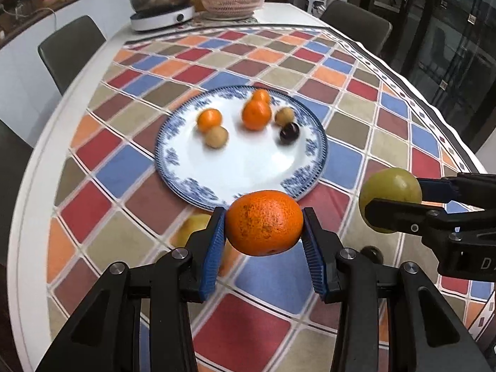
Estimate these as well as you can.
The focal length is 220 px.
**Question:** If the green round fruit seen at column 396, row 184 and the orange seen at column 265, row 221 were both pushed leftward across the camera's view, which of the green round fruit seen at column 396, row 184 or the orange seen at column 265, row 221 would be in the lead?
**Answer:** The orange

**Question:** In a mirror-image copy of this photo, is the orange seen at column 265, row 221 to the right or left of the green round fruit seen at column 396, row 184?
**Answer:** Right

